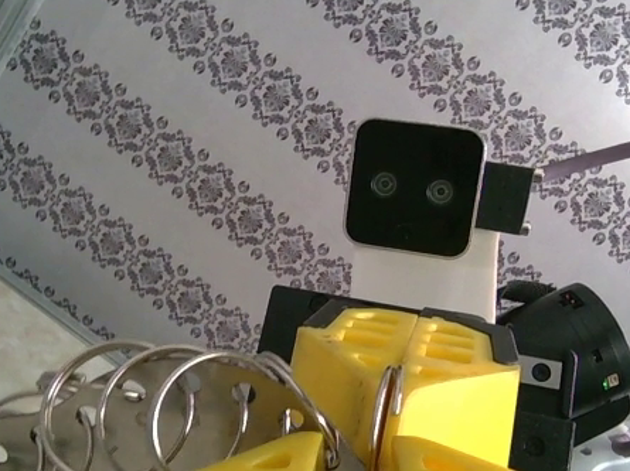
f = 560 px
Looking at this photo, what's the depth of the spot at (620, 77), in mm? 582 millimeters
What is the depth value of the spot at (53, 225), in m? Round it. 0.71 meters
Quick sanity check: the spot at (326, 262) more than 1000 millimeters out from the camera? nope
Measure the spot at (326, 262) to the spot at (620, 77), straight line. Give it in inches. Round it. 15 inches
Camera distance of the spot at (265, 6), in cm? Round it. 63 centimeters
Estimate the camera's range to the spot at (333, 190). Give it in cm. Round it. 65 centimeters
